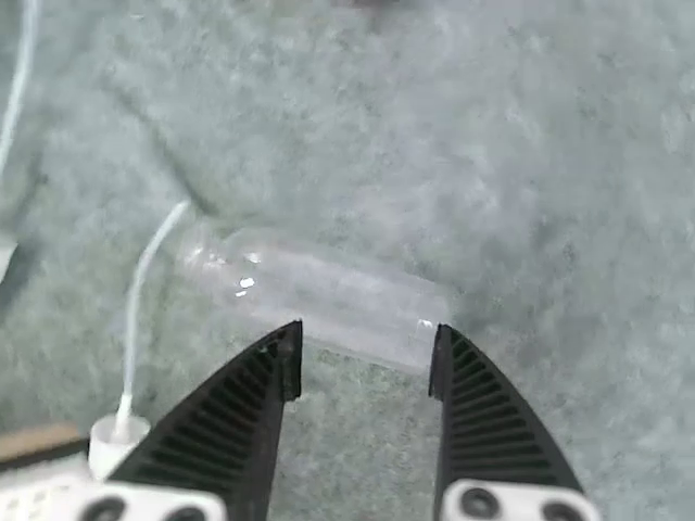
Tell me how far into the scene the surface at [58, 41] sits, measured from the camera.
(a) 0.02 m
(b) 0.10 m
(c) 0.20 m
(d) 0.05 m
c
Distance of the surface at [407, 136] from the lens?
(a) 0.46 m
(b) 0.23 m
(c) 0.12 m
b
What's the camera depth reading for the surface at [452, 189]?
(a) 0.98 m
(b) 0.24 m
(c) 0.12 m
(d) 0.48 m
b
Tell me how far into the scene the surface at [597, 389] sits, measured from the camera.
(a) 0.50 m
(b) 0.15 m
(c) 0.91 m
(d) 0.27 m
d
